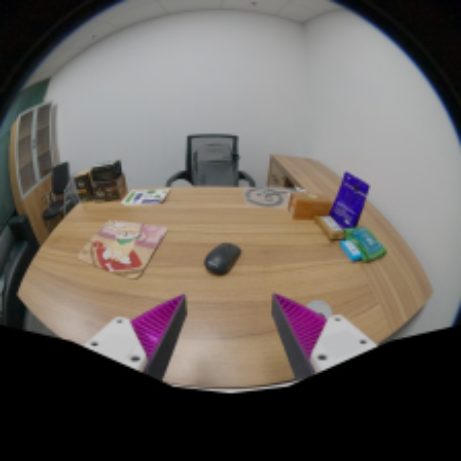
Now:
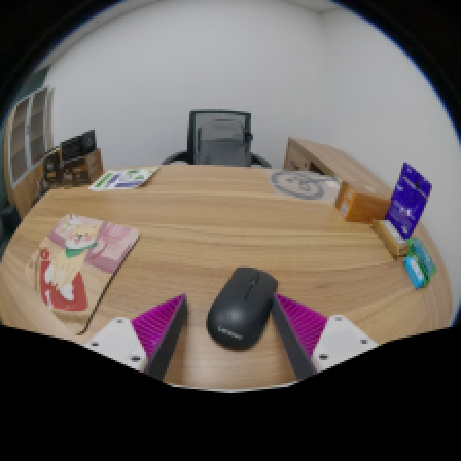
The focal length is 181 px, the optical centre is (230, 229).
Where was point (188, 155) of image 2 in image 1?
[187, 174]
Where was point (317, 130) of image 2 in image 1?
[299, 144]
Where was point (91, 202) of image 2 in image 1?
[127, 212]
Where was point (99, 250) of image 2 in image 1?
[144, 238]
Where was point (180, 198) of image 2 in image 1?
[187, 210]
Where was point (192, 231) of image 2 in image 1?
[196, 227]
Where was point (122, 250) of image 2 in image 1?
[158, 237]
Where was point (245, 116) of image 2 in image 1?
[233, 138]
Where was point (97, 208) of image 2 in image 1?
[133, 216]
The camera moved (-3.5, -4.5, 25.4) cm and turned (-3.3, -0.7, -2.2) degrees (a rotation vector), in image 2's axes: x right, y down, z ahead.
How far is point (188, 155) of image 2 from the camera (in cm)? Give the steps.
Same point in image 1: (187, 174)
Lens distortion: too large to triangulate
Estimated depth ~ 112.6 cm
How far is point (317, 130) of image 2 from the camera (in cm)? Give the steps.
Same point in image 1: (299, 144)
Lens distortion: too large to triangulate
Estimated depth ~ 139.6 cm
